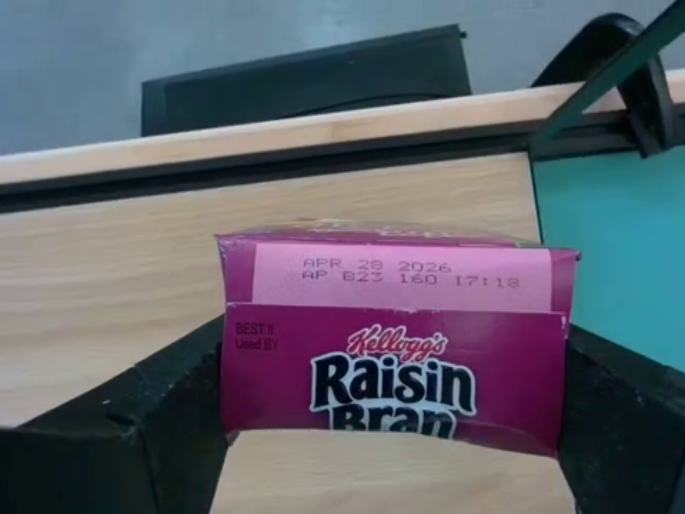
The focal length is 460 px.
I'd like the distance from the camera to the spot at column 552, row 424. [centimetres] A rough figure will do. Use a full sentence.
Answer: The range from the camera to the spot at column 552, row 424 is 9 cm.
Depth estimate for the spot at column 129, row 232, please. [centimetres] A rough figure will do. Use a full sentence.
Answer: The z-distance from the camera to the spot at column 129, row 232 is 24 cm.
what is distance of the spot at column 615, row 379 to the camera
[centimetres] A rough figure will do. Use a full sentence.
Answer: Along the camera's viewing axis, the spot at column 615, row 379 is 7 cm out.
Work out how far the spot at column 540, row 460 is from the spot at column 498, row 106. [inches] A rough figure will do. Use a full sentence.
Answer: Measured in 3D, the distance from the spot at column 540, row 460 to the spot at column 498, row 106 is 7 in.
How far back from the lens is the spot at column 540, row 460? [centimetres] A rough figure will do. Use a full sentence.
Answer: The spot at column 540, row 460 has a depth from the camera of 22 cm.
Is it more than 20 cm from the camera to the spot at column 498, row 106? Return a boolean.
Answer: true
